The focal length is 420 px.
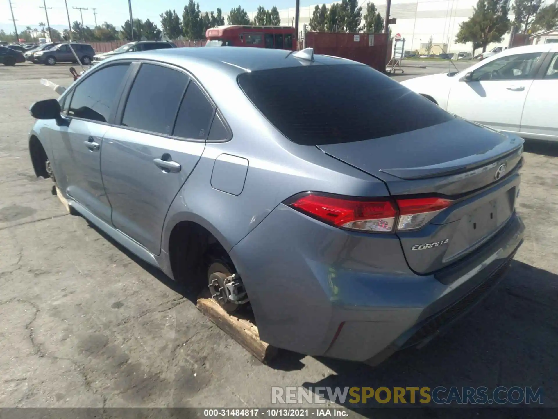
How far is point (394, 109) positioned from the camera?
258cm

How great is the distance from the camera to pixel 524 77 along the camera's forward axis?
21.2 feet

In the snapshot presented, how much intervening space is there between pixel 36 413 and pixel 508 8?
7559 cm

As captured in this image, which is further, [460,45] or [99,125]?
[460,45]

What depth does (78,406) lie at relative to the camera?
2.21m

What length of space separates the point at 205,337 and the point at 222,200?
104 cm

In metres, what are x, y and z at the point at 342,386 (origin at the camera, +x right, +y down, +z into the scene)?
(0.35, 0.98, 2.35)

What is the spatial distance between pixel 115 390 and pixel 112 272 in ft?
4.46

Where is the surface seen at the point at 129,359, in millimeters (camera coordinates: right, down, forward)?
(-893, 895, 2535)

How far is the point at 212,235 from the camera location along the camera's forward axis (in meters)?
2.44

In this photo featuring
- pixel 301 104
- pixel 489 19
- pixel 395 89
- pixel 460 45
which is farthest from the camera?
pixel 460 45

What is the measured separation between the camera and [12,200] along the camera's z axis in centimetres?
508

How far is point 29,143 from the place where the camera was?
15.7 feet

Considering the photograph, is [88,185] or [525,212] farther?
[525,212]

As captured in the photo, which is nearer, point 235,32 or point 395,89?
point 395,89

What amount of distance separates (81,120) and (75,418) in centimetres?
239

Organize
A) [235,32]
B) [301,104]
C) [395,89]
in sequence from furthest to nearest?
[235,32] > [395,89] > [301,104]

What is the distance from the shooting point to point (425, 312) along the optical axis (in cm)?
187

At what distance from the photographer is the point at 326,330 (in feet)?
6.18

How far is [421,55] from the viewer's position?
221ft

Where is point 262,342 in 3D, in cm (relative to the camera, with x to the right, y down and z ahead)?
(-9, 75, 240)

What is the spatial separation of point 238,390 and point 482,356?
1457 millimetres

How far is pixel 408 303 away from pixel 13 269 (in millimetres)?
3268
